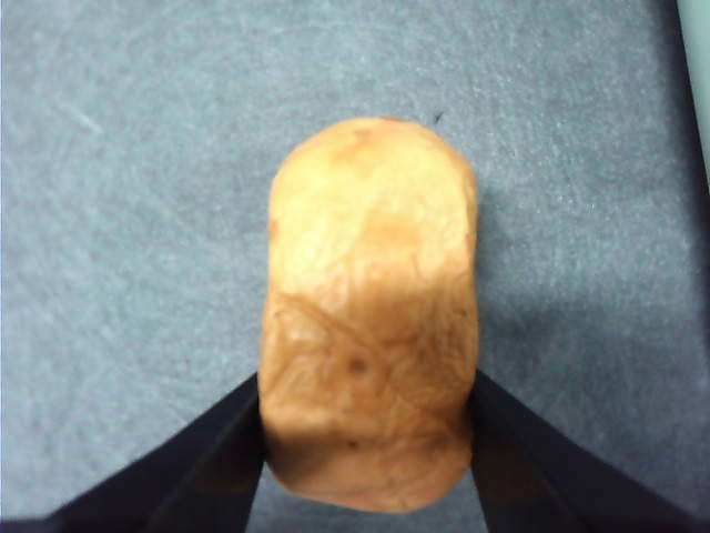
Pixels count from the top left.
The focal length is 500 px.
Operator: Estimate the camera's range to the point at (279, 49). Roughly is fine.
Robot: 15 centimeters
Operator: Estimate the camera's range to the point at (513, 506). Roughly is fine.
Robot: 9 centimeters
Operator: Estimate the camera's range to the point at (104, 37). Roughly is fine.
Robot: 14 centimeters
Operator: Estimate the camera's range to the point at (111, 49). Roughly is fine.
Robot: 14 centimeters
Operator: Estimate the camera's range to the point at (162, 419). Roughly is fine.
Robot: 14 centimeters
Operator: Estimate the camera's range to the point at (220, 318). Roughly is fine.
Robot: 14 centimeters
